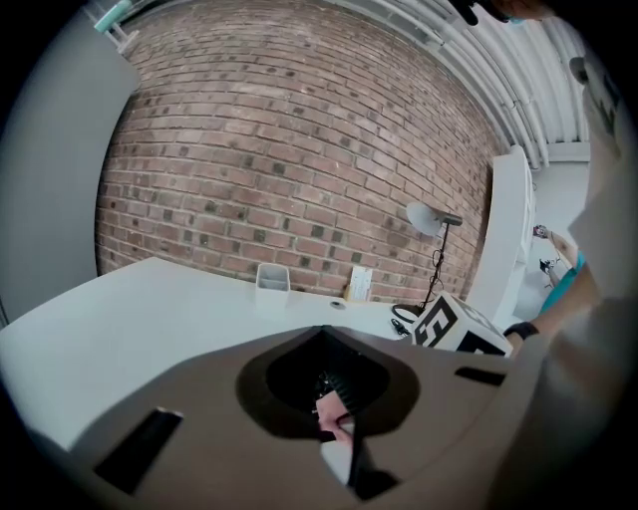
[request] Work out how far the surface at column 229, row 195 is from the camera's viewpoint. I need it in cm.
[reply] Approximately 44 cm.
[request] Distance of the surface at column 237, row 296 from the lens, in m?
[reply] The depth is 0.39 m.
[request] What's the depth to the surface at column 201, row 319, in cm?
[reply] The surface at column 201, row 319 sits about 25 cm away.
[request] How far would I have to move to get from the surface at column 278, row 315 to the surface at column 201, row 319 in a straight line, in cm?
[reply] 18 cm
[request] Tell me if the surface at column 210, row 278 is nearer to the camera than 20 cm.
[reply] no
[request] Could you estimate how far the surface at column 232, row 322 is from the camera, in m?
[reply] It's about 0.29 m away.
